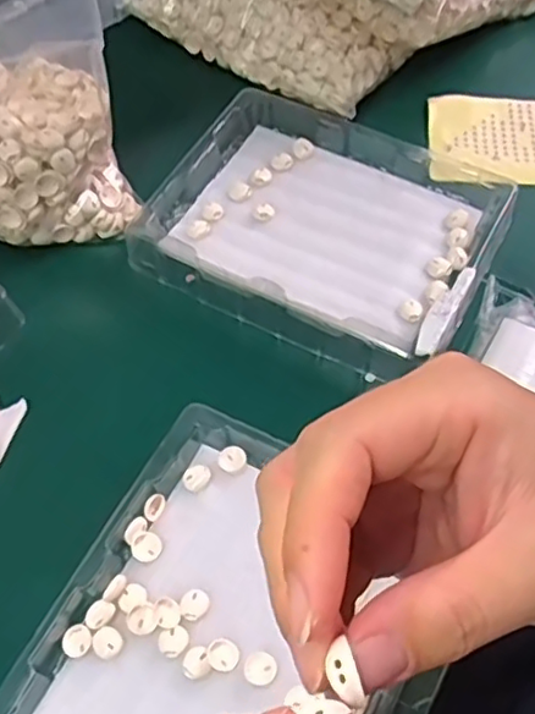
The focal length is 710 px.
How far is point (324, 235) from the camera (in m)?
0.47
